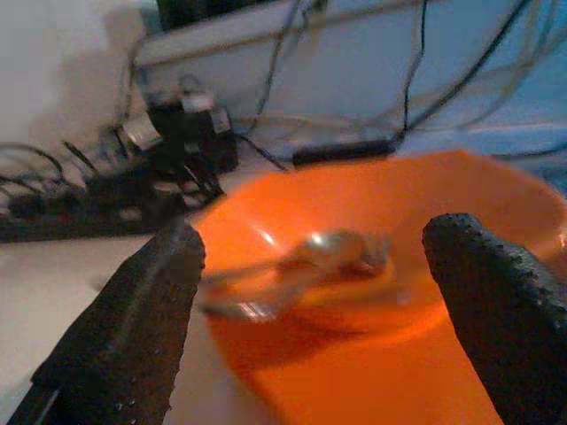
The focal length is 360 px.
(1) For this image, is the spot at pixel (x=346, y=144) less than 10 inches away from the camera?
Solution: No
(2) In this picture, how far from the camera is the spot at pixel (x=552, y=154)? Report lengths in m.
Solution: 0.419 meters
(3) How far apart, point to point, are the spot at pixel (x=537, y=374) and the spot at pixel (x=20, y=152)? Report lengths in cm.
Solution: 65.9 centimeters
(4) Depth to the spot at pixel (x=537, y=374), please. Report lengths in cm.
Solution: 6.0 centimeters
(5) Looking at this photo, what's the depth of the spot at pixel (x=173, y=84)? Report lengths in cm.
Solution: 67.3 centimeters
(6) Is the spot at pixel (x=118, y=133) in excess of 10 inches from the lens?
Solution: Yes
